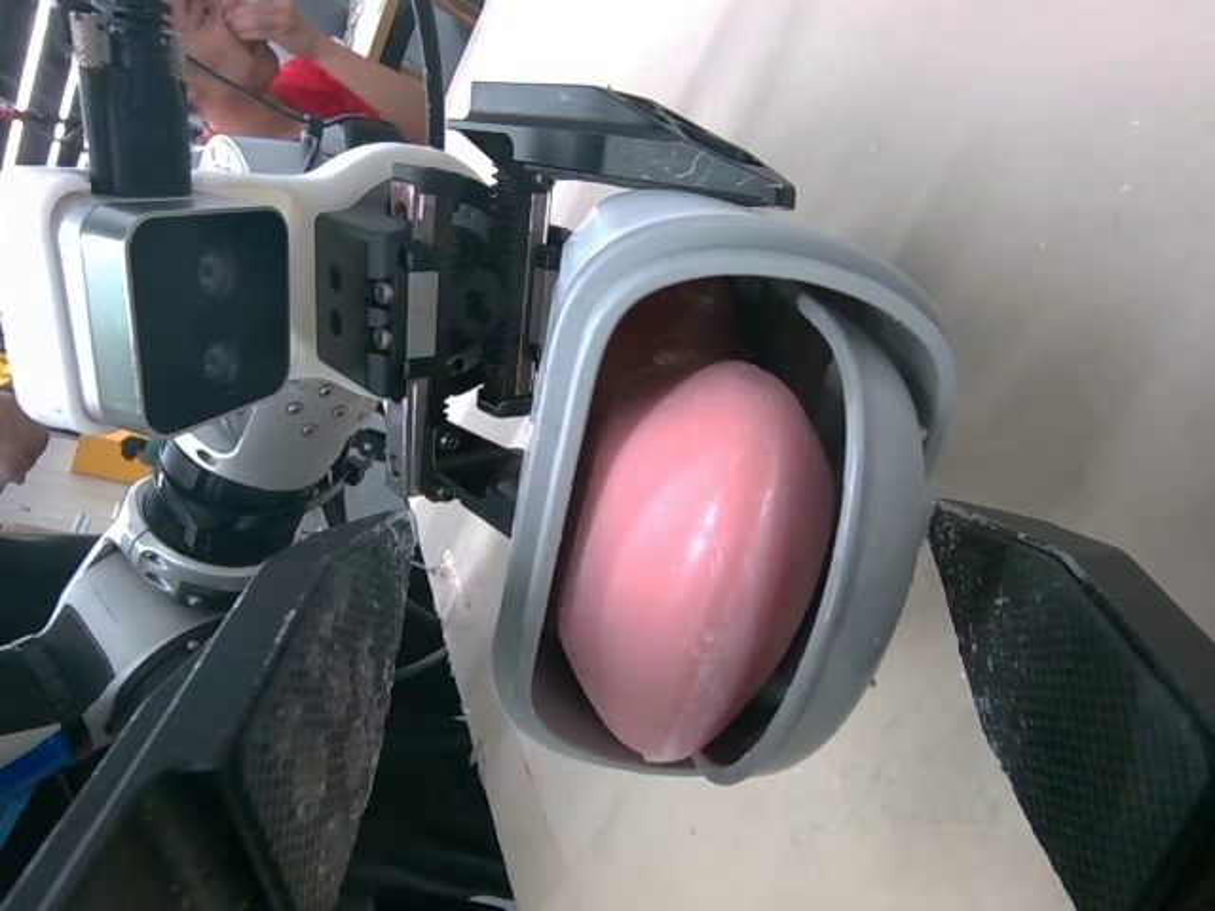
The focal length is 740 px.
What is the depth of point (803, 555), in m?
0.067
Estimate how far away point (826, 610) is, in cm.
6.8
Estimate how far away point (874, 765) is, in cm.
13.8
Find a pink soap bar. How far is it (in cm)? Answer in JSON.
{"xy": [691, 549], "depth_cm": 6.6}
